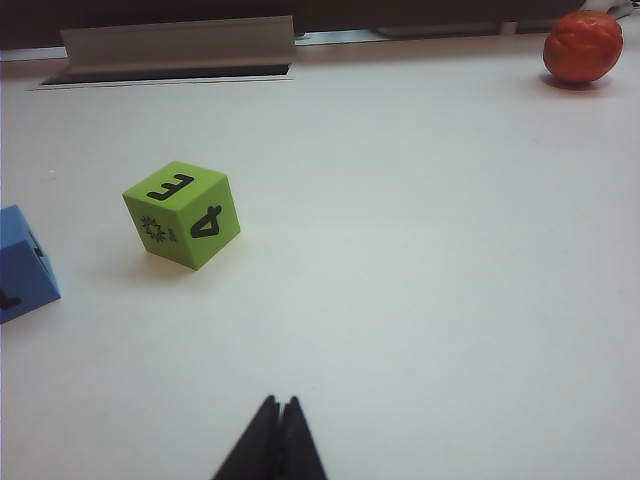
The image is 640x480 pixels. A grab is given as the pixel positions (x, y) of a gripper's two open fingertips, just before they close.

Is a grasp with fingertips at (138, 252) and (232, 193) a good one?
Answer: Yes

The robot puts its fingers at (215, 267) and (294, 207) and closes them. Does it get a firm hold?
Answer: No

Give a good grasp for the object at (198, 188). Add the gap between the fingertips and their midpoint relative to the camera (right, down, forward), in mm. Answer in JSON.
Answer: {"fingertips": [[128, 229], [243, 209]], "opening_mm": 83, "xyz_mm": [-101, -14, 330]}

